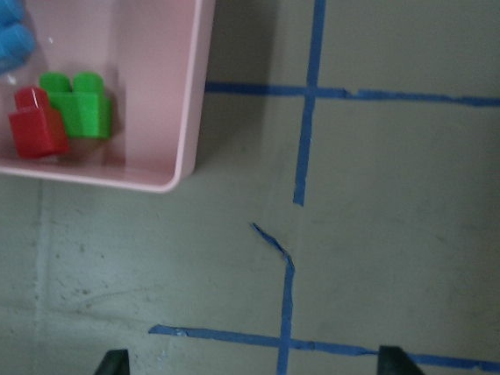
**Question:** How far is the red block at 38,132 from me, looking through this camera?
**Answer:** 33.5cm.

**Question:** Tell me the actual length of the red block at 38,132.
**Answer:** 6.0cm.

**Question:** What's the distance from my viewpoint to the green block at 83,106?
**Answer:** 35.6cm.

